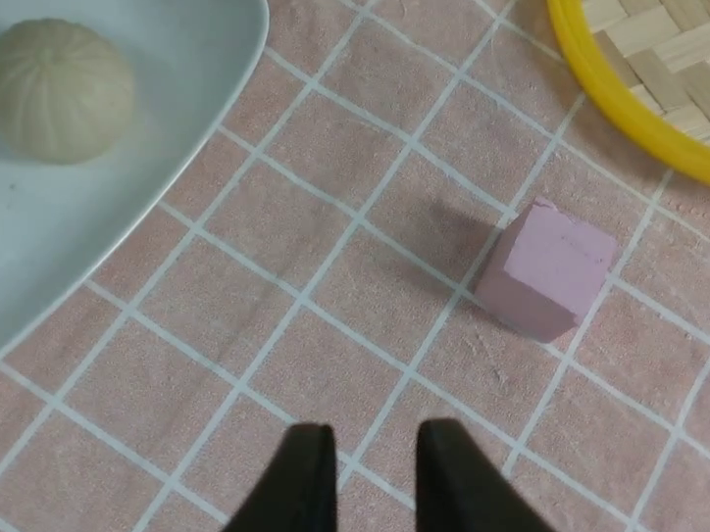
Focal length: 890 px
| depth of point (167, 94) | 339 mm |
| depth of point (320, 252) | 335 mm |
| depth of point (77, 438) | 296 mm |
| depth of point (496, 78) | 377 mm |
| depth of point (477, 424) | 324 mm |
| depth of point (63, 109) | 294 mm |
